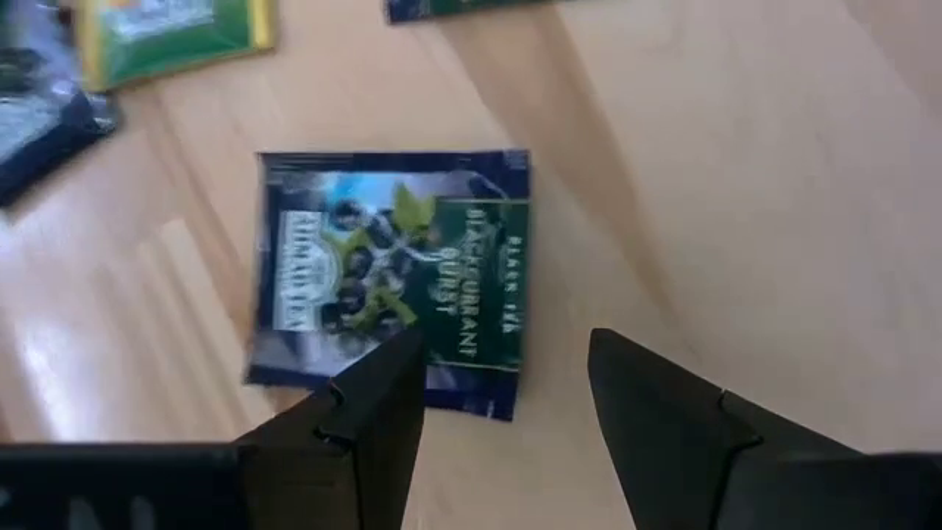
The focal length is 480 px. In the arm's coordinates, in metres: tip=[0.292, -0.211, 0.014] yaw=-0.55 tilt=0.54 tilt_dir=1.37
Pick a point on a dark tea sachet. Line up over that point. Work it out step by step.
Dark tea sachet: at (393, 234)
Going straight down, the gripper lands at: (522, 352)
Error right in the image ≈ -0.033 m
Error up in the image ≈ 0.030 m
Image right, in the arm's axes = (cos(yaw), sin(yaw)) = (cos(-0.55), sin(-0.55)) = (0.853, -0.523)
Image up, in the arm's axes = (-sin(yaw), cos(yaw)) = (0.523, 0.853)
Move = error right · image right + error up · image up = -0.033 · (0.853, -0.523) + 0.030 · (0.523, 0.853) = (-0.012, 0.043) m
Target = tip + move = (0.292, -0.211) + (-0.012, 0.043) = (0.280, -0.168) m
Length of the move = √((-0.012)² + 0.043²) = 0.045 m
Lined up already (within 0.02 m)? 0.045 ≥ 0.02, so no
